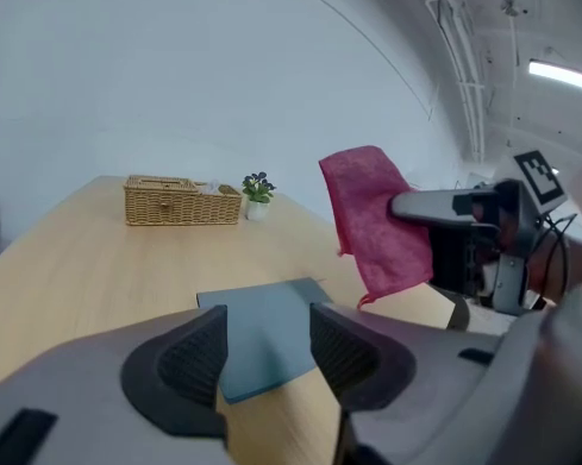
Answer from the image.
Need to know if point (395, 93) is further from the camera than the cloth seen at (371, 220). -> yes
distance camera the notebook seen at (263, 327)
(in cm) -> approx. 23 centimetres
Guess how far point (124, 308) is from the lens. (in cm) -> approx. 17 centimetres
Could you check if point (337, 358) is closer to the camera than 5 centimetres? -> no
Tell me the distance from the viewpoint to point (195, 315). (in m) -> approx. 0.08 metres
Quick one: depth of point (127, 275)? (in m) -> approx. 0.21 metres
